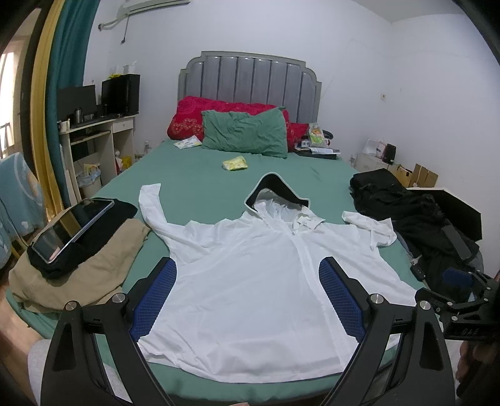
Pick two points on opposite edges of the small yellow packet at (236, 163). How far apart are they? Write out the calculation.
Real size ≈ 12.2 cm
Endpoints: (223, 168), (246, 161)
Apparent size = sqrt((246 - 223)^2 + (168 - 161)^2) = 24 px
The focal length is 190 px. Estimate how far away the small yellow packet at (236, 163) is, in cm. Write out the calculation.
Distance from the camera = focal length * real size / apparent size = 190 * 12.2 / 24 = 96.6 cm
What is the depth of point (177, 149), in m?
1.203
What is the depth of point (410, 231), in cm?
47.6
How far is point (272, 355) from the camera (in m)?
0.220
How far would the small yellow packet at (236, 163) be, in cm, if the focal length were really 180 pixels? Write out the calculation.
Distance from the camera = focal length * real size / apparent size = 180 * 12.2 / 24 = 91.5 cm
